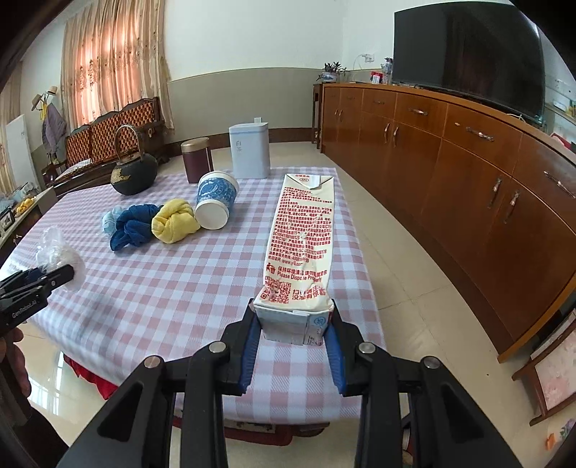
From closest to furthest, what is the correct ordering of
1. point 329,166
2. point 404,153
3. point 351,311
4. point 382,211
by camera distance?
point 351,311, point 404,153, point 382,211, point 329,166

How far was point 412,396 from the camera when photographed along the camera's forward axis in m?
0.060

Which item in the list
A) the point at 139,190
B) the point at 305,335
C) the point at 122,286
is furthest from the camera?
the point at 139,190

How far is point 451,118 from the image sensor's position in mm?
616

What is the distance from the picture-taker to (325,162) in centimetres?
192.8

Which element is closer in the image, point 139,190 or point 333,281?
point 333,281

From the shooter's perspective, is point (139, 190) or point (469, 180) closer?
point (139, 190)

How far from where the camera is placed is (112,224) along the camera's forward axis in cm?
33.5

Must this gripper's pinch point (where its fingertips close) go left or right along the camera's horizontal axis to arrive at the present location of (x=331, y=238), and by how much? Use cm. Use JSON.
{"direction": "right", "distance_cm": 2.1}

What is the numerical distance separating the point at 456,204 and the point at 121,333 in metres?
1.081

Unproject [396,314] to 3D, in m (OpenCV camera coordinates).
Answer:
(0.387, 0.241, 0.719)

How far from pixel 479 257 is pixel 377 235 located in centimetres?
54.6

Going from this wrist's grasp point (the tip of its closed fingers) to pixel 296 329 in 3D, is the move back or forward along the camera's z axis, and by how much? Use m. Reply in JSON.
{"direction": "back", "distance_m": 0.023}

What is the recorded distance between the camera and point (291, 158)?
78.93 inches

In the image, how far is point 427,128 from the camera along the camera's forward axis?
771 mm

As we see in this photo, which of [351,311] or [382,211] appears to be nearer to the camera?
[351,311]

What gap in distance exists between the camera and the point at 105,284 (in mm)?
239

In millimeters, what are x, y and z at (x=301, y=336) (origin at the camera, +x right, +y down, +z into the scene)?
(6, 47, 111)

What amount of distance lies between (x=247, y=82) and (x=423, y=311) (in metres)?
2.654

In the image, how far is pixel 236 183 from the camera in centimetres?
36.5

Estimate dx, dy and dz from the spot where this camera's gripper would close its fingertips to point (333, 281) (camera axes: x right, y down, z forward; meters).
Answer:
(0.048, 0.002, 0.121)

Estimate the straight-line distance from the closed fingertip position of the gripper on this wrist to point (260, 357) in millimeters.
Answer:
84

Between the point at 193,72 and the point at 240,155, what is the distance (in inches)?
94.63

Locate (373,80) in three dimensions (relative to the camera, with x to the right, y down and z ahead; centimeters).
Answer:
(69.7, -141.7, 136.3)

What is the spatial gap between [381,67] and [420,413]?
2.257m

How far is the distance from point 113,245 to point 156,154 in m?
2.217

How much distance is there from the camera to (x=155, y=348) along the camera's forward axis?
0.582 ft
